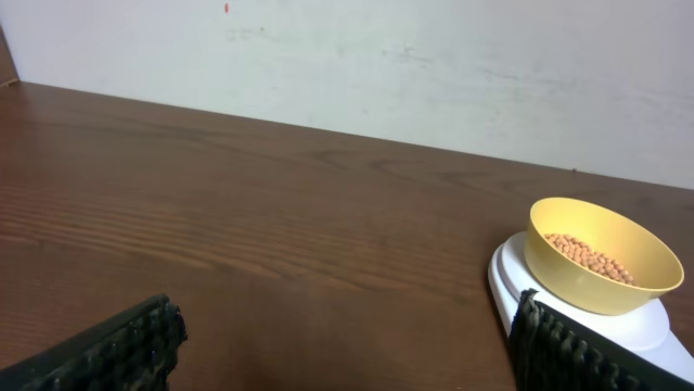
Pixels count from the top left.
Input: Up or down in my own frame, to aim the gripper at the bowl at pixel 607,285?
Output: down
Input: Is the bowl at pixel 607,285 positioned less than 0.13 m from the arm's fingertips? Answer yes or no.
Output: no
